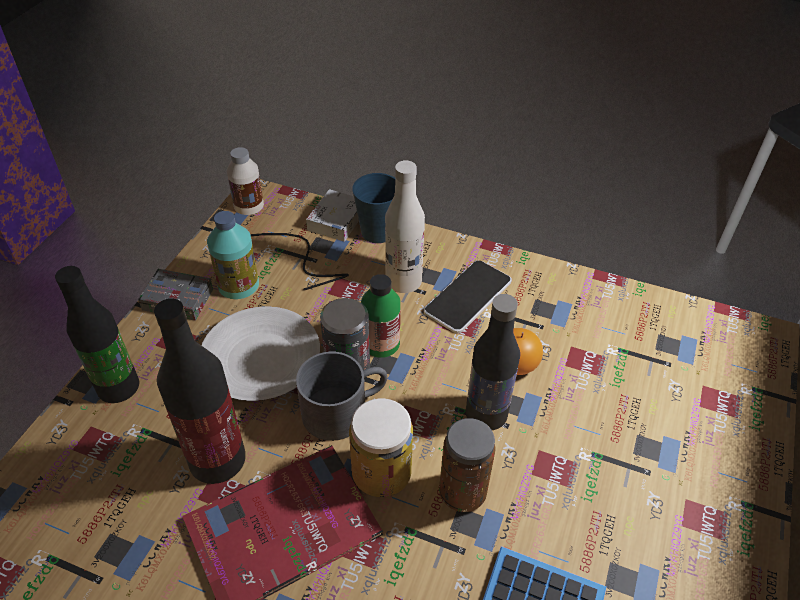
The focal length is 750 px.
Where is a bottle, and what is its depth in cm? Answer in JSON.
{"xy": [197, 400], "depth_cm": 85.0}
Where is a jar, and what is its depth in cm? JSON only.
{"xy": [466, 464], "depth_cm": 87.4}
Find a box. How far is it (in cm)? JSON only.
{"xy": [334, 216], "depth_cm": 130.2}
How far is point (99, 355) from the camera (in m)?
0.991
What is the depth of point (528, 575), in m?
0.889
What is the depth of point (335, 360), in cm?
104.0
